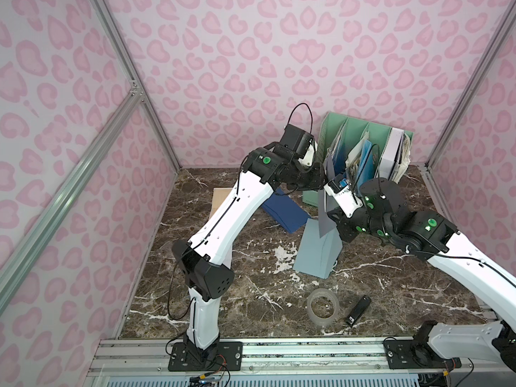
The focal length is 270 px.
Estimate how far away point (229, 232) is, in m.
0.486
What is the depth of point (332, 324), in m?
0.803
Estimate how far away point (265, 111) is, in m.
1.065
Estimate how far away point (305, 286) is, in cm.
88.2
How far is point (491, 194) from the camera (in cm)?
91.8
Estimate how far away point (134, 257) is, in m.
0.960
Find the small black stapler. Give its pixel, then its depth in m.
(359, 308), 0.809 m
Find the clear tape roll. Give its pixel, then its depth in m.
(323, 304), 0.845 m
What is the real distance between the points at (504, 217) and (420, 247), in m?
0.626
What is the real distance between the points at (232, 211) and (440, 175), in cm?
108.0
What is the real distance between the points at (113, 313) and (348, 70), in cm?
112.2
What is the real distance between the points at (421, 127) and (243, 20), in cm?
80.6
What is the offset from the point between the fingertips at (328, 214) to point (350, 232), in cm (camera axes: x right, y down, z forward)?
3.8, 3.1, -9.1
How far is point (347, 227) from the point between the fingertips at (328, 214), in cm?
10.4
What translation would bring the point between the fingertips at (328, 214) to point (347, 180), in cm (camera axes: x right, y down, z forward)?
2.2, -8.5, -13.2
